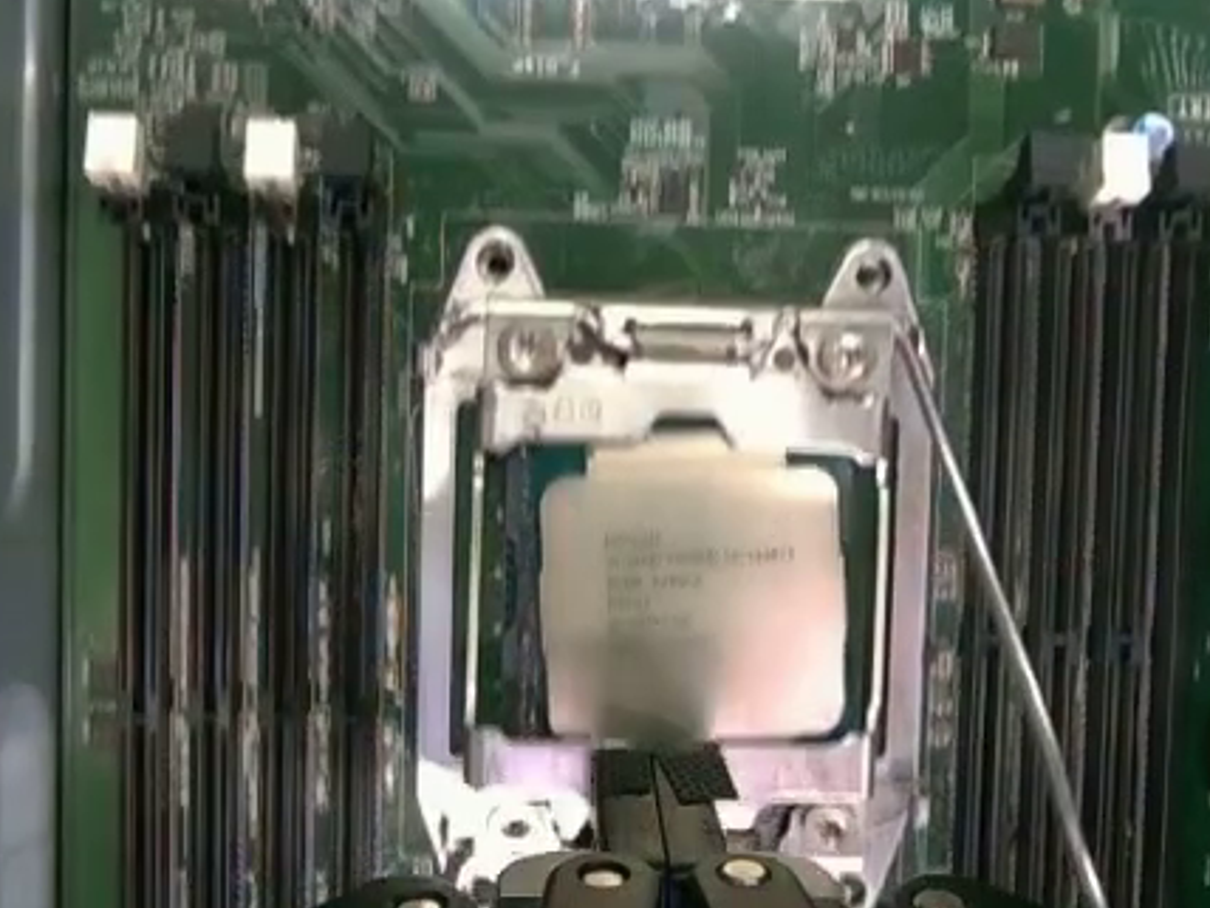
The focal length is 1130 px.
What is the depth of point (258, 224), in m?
0.160
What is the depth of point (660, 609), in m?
0.163
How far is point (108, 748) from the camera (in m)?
0.166
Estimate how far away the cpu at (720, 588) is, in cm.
16.7
